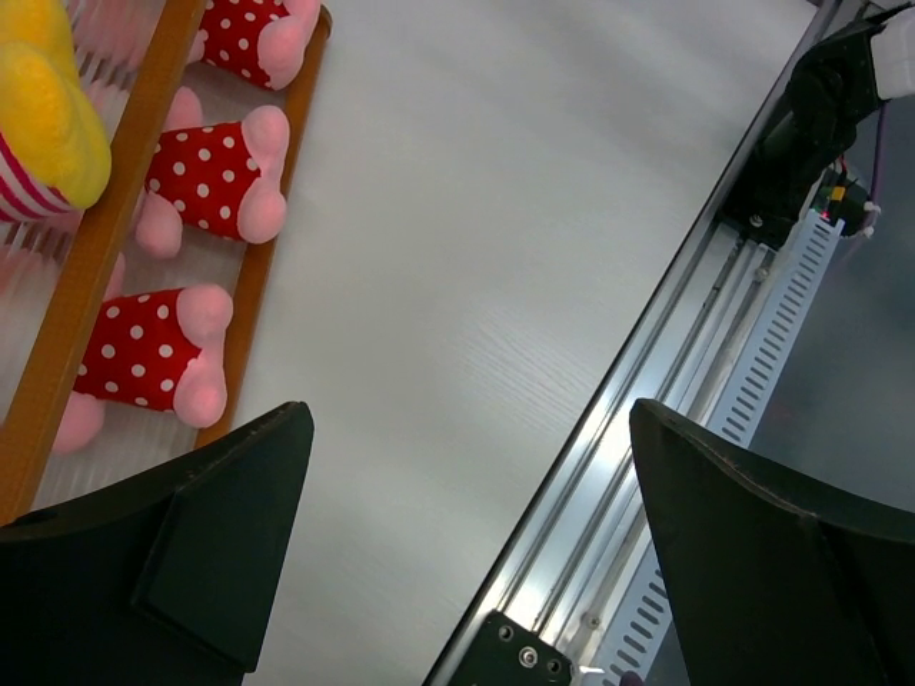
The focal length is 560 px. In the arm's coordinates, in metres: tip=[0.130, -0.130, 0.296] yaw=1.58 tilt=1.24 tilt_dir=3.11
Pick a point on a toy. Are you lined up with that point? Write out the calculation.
Toy: at (55, 156)
Going straight down, the gripper lands at: (424, 505)
Offset right in the picture ≈ -0.170 m
Offset up in the picture ≈ 0.122 m
Picture right, in the arm's axes = (cos(yaw), sin(yaw)) = (cos(1.58), sin(1.58)) = (-0.009, 1.000)
Picture up, in the arm's axes = (-sin(yaw), cos(yaw)) = (-1.000, -0.009)
Move = offset right × picture right + offset up × picture up = -0.170 × (-0.009, 1.000) + 0.122 × (-1.000, -0.009) = (-0.120, -0.171) m
Target = tip + move = (0.130, -0.130) + (-0.120, -0.171) = (0.010, -0.301) m
Length of the move = √((-0.120)² + (-0.171)²) = 0.209 m
Lined up (within 0.02 m)? 0.209 ≥ 0.02, so no
